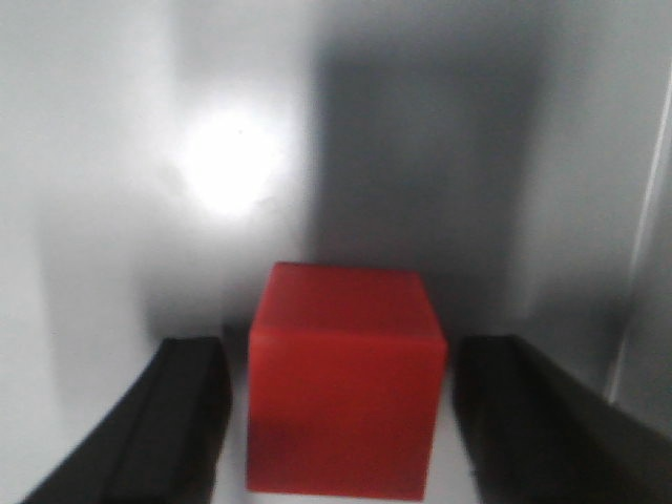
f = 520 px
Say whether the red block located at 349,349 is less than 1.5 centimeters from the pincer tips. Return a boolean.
false
